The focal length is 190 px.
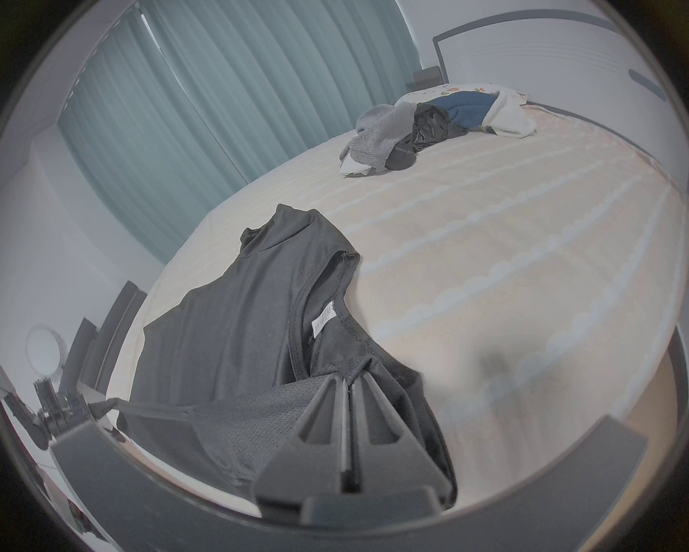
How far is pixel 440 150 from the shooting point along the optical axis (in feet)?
1.088

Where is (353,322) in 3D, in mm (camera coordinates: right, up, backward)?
(8, -37, -148)

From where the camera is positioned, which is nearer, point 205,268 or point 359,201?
point 359,201

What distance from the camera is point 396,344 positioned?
0.139 metres

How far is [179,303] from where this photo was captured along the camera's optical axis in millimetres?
378

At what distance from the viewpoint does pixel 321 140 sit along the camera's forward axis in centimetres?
127.4

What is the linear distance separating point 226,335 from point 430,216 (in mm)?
302

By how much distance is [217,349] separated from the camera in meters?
0.207

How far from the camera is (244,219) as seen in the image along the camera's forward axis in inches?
21.68

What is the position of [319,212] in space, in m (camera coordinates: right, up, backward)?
(-0.044, 0.117, -0.329)

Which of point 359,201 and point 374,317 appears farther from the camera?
point 359,201

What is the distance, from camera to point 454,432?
3.29 inches

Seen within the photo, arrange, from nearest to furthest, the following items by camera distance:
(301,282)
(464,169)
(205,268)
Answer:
(301,282) → (464,169) → (205,268)

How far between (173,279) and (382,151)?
0.816 m

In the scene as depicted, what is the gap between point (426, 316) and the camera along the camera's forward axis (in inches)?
5.60

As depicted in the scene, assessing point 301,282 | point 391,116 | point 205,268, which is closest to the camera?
point 301,282

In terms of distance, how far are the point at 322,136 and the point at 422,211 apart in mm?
1473

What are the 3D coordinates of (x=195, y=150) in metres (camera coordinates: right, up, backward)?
(-1.256, 1.065, -1.115)

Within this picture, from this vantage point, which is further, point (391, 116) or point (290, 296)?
point (391, 116)

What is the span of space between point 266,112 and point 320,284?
1.613 metres

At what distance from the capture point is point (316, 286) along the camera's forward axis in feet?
0.648

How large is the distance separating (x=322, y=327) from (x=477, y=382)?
125 millimetres

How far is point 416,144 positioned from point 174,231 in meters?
2.416
